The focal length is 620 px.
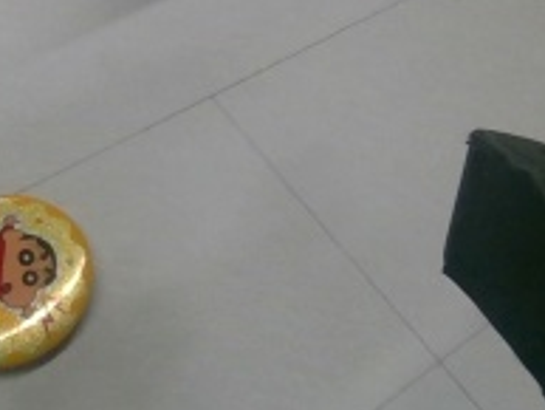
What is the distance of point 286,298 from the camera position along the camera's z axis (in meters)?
0.152

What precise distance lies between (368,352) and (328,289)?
1.7cm

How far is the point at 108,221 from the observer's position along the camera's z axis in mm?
153

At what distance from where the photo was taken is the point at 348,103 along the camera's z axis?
187 mm

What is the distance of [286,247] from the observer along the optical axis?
159 mm

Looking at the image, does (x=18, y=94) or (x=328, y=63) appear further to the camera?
(x=328, y=63)

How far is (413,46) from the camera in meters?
0.203

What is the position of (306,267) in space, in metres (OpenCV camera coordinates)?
(0.008, 0.016, 0.157)

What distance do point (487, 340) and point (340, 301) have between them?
36 millimetres

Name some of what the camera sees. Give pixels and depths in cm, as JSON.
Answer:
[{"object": "cartoon pin badge", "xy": [15, 284], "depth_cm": 13.3}]

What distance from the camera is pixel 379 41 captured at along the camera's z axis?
0.661ft

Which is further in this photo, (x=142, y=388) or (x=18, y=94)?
(x=18, y=94)

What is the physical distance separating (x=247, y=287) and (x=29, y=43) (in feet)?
0.325

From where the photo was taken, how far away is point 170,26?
0.190 meters

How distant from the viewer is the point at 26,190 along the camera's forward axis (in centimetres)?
15.2

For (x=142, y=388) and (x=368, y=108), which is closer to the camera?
(x=142, y=388)

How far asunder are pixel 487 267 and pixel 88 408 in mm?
86

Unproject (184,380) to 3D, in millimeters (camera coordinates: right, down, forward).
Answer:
(-20, 40, 137)
